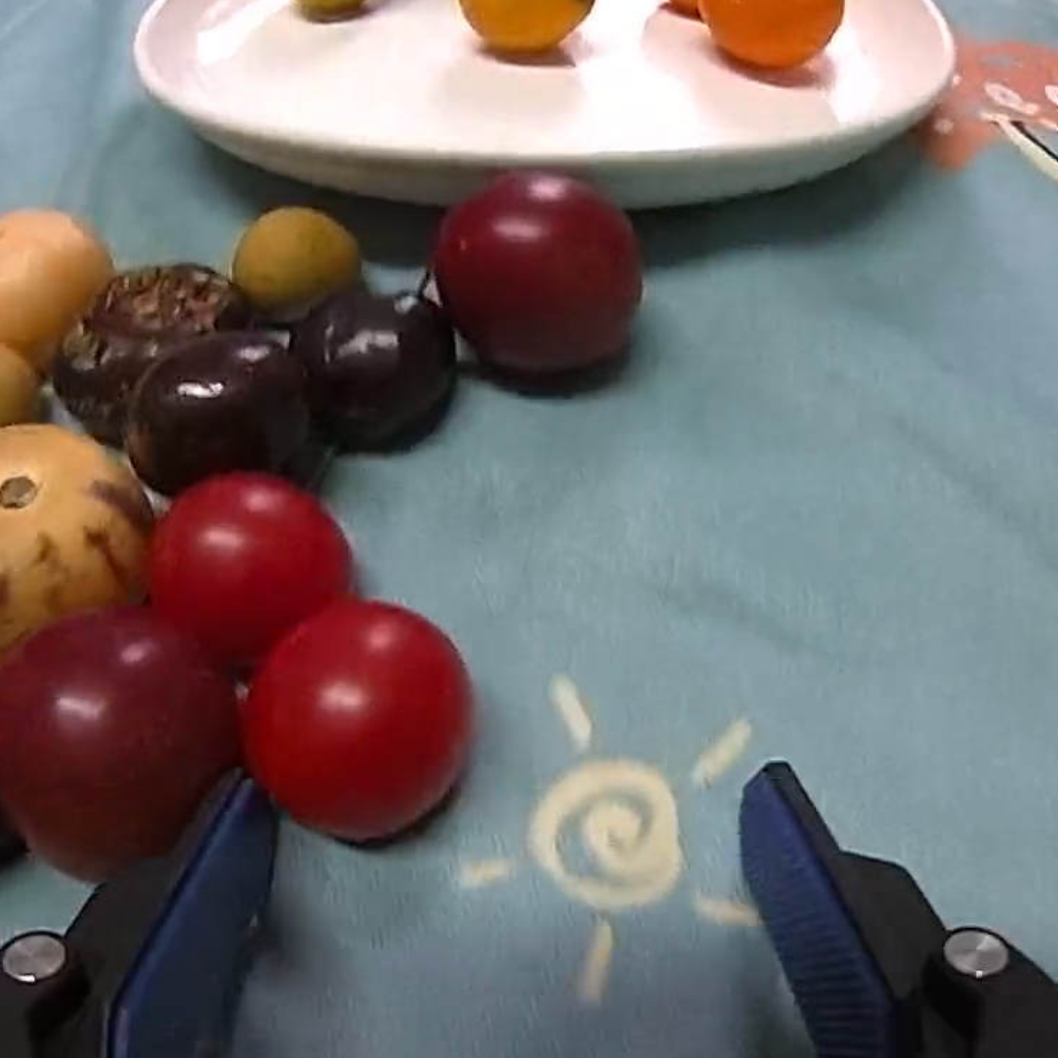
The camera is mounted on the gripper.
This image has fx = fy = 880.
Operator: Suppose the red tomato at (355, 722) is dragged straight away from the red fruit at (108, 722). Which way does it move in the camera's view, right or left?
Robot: right
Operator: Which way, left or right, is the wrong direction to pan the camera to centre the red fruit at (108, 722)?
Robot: right
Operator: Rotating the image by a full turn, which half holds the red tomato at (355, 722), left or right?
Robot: left
